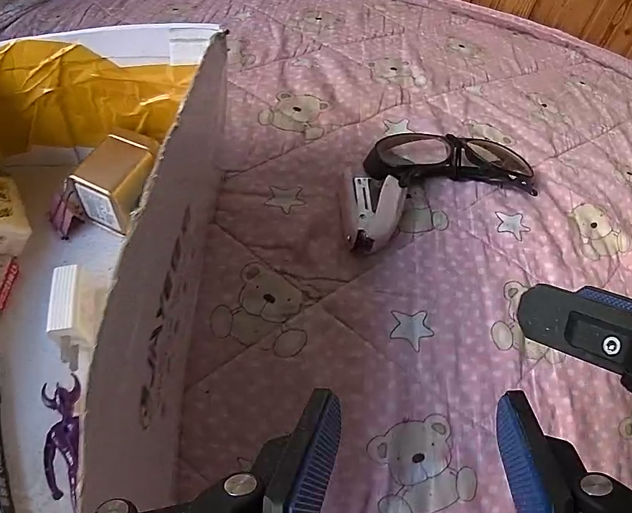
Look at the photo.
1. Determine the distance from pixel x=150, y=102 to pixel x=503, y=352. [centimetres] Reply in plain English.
Approximately 28.5 cm.
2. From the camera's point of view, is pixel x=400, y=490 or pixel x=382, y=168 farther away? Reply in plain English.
Pixel x=382, y=168 is farther.
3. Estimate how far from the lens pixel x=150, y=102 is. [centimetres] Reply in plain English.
Its depth is about 27.1 cm.
